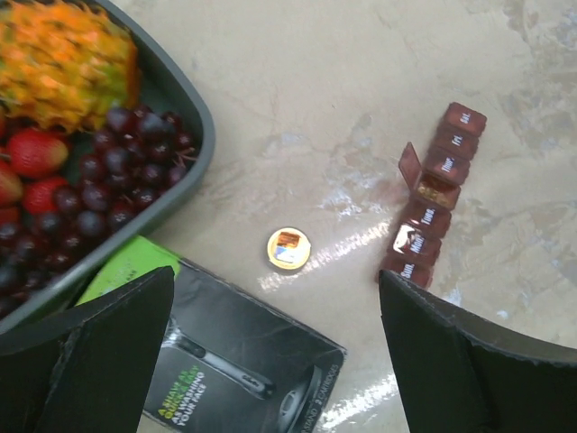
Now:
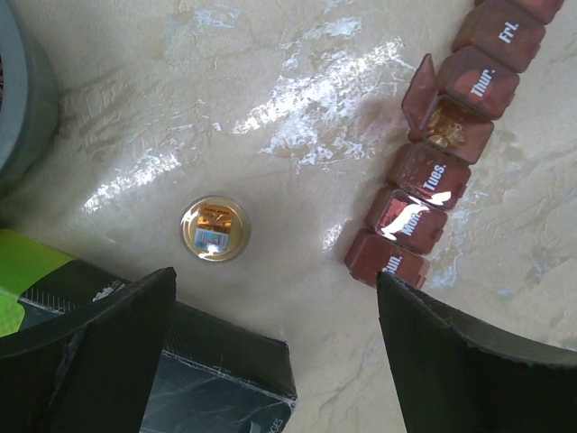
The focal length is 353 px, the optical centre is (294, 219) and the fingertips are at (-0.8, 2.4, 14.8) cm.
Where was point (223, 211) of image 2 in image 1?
[293, 235]
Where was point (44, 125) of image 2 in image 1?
[197, 186]
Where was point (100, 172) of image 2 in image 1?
[218, 215]
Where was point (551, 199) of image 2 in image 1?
[519, 244]
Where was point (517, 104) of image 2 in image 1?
[477, 183]
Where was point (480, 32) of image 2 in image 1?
[440, 140]
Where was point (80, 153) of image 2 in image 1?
[208, 204]
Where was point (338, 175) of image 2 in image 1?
[366, 222]
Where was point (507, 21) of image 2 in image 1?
[455, 135]
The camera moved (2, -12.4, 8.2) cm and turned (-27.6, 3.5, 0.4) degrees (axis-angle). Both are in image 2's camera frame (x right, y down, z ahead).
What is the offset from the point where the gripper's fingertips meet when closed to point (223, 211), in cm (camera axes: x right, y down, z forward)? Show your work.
Match in image 1: (293, 235)
Lens distortion: small
With the camera's turn undone = (293, 235) rotated by (27.6, -3.5, -0.4) degrees = (269, 54)
Parallax in y = 54 − 211 = -157 px
Pixels from centre = 54 − 219 = -165 px
Depth = (focal length × move down − pixels from centre × move ahead) ÷ parallax = (353 × (-12.4) − (-165) × 8.2) ÷ (-157) = (-4377.2 − (-1353)) ÷ (-157) = -3024.2 ÷ (-157) = 19.3 cm
Right of the camera = (x − centre x) × depth ÷ focal length = (223 − 294) × 19.3 ÷ 353 = -3.9 cm
Down from the camera = (y − centre y) × depth ÷ focal length = (211 − 219) × 19.3 ÷ 353 = -0.4 cm
Offset = (right, down, depth) − fingertips = (-3.9, -0.4, 19.3) − (-0.8, 2.4, 14.8) = (-3.1, -2.8, 4.5) cm
Is that point where the fingertips would close? no
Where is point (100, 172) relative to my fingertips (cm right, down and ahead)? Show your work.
Match in image 1: (218, 215)
Lens distortion: small
With the camera's turn undone = (218, 215) rotated by (27.6, -3.5, -0.4) degrees = (182, 28)
Parallax in y = 28 − 172 = -144 px
Pixels from centre = 28 − 219 = -191 px
Depth = (focal length × move down − pixels from centre × move ahead) ÷ parallax = (353 × (-12.4) − (-191) × 8.2) ÷ (-144) = (-4377.2 − (-1566.2)) ÷ (-144) = -2811 ÷ (-144) = 19.5 cm
Right of the camera = (x − centre x) × depth ÷ focal length = (100 − 294) × 19.5 ÷ 353 = -10.7 cm
Down from the camera = (y − centre y) × depth ÷ focal length = (172 − 219) × 19.5 ÷ 353 = -2.6 cm
Offset = (right, down, depth) − fingertips = (-10.7, -2.6, 19.5) − (-0.8, 2.4, 14.8) = (-9.9, -5.0, 4.7) cm
Is that point where the fingertips would close? no
